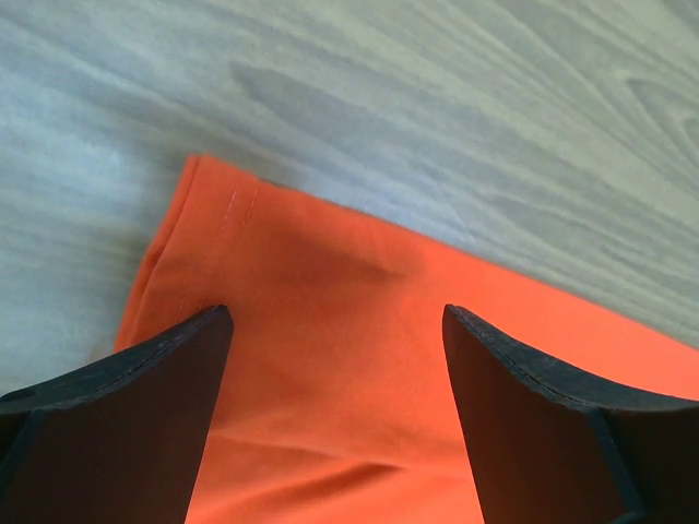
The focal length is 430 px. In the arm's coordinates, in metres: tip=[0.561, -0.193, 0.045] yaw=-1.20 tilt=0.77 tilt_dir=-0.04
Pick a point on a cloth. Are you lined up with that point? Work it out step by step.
Cloth: pixel (335, 428)
Going straight down, the gripper lands at: (322, 303)
Offset right in the image ≈ 0.004 m
Offset up in the image ≈ -0.053 m
Image right, in the arm's axes = (cos(yaw), sin(yaw)) = (cos(-1.20), sin(-1.20)) = (0.362, -0.932)
Image up, in the arm's axes = (-sin(yaw), cos(yaw)) = (0.932, 0.362)
Move = offset right × image right + offset up × image up = 0.004 × (0.362, -0.932) + (-0.053) × (0.932, 0.362) = (-0.048, -0.023) m
New position = tip + move = (0.561, -0.193) + (-0.048, -0.023) = (0.513, -0.216) m
Distance to move = √((-0.048)² + (-0.023)²) = 0.053 m
Lined up (within 0.02 m)? 0.053 ≥ 0.02, so no
